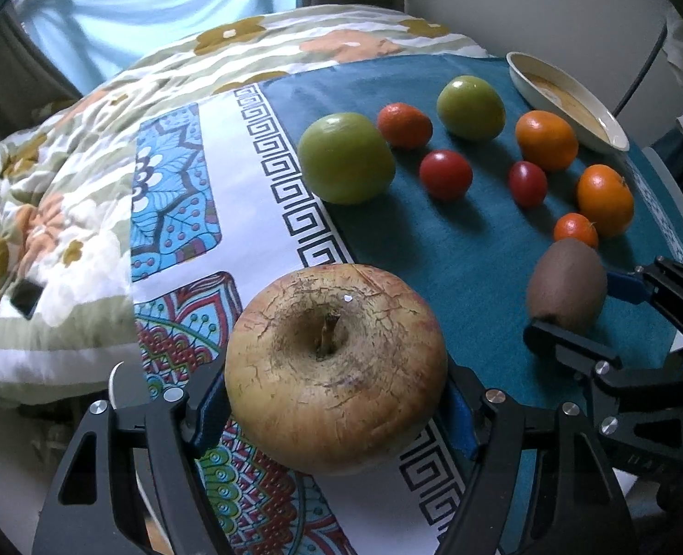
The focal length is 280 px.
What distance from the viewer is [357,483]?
10.5cm

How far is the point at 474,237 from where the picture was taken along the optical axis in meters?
0.156

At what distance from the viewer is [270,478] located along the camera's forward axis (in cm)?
10.4

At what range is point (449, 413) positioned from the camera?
83 millimetres

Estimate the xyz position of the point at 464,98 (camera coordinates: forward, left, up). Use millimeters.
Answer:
(154, -87, 123)

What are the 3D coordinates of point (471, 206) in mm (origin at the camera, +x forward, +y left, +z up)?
(166, -84, 45)

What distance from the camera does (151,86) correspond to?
0.541 m

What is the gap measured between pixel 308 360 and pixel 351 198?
0.093m

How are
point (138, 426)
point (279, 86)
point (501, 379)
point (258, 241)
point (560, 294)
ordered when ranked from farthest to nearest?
1. point (279, 86)
2. point (258, 241)
3. point (501, 379)
4. point (560, 294)
5. point (138, 426)

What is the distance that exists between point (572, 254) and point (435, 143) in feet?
0.425

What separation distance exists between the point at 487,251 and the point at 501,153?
0.103 m

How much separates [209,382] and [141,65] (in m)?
1.145

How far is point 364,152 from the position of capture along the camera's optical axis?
0.417 ft

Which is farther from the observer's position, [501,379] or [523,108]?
[523,108]

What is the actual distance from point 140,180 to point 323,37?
0.782 meters

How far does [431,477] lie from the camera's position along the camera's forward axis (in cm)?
10.5

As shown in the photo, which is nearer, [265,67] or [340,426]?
[340,426]

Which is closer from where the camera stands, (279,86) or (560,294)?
(560,294)

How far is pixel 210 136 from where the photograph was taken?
18.7 cm

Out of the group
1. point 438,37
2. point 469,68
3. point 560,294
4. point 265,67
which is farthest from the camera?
point 438,37

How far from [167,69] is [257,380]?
1002 mm

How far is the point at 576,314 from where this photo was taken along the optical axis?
9.8 cm

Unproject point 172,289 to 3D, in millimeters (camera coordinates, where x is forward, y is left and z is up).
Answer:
(138, 94, -8)
